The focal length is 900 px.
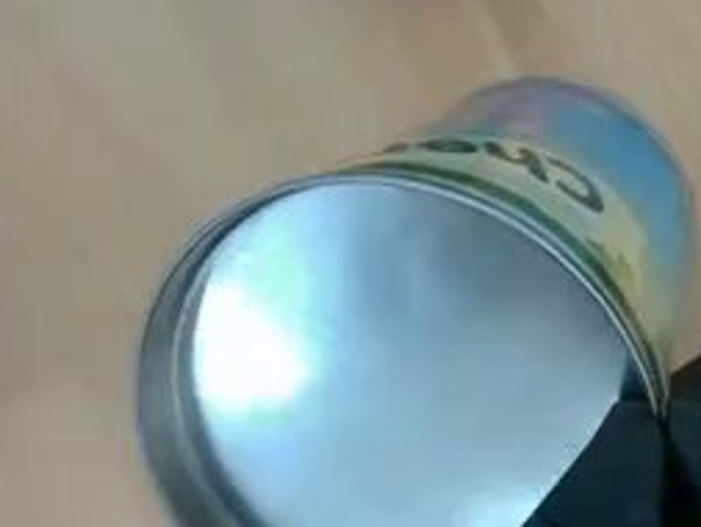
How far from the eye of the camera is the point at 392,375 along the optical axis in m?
0.12

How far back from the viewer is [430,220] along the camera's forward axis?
11.3cm

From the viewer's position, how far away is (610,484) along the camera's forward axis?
76 millimetres

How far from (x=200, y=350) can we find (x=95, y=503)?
0.27 meters

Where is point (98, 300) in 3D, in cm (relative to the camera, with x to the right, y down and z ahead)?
(-5.8, 0.9, 23.5)

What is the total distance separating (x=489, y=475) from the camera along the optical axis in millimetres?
119

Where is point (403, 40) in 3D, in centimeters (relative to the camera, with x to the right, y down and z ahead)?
(1.4, -5.7, 23.6)

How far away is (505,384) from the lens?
0.386 feet

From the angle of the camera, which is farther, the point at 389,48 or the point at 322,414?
the point at 389,48

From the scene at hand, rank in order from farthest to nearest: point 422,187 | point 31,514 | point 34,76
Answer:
point 31,514 > point 34,76 > point 422,187

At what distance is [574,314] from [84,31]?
7.17 inches

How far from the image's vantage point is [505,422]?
4.66 inches

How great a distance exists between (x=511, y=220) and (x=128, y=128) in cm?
16.1

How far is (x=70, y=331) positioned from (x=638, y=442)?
0.17m

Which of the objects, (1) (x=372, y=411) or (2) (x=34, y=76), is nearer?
(1) (x=372, y=411)

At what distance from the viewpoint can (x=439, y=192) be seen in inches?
4.23

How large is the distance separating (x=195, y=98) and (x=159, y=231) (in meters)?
0.04

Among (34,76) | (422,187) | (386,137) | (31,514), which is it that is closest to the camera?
(422,187)

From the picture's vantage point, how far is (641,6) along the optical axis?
0.23m

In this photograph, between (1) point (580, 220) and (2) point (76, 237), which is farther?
(2) point (76, 237)

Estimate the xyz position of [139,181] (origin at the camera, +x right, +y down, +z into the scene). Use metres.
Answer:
(-0.050, -0.020, 0.240)

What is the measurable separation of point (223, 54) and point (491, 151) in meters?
0.14

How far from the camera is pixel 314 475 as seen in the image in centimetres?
12.6
